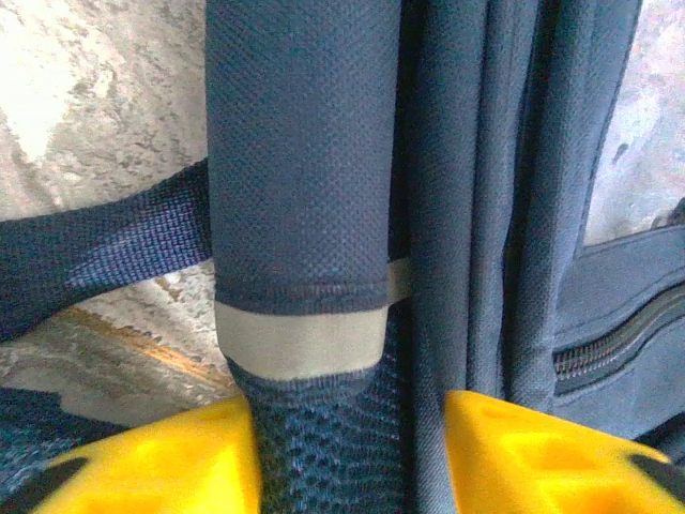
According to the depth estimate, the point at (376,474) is 9 cm from the camera.
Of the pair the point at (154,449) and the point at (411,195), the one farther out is the point at (411,195).
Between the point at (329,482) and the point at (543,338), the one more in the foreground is the point at (329,482).
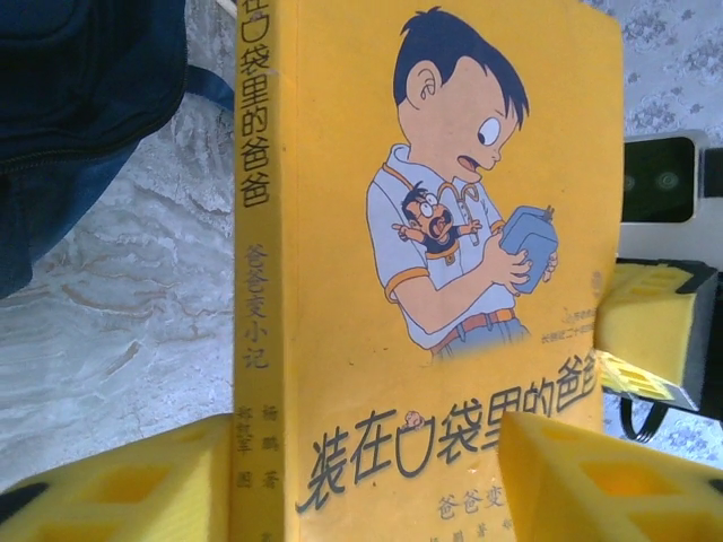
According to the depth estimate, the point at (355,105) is 10 cm from the camera.
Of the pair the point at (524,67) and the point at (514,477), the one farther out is the point at (524,67).
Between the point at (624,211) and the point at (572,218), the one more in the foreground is the point at (572,218).
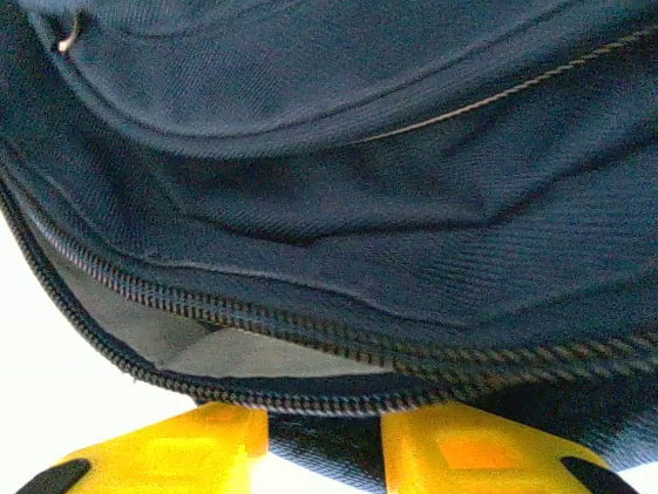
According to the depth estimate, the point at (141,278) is 9 cm from the camera.
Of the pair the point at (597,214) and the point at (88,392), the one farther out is the point at (88,392).
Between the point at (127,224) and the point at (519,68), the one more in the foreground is the point at (519,68).
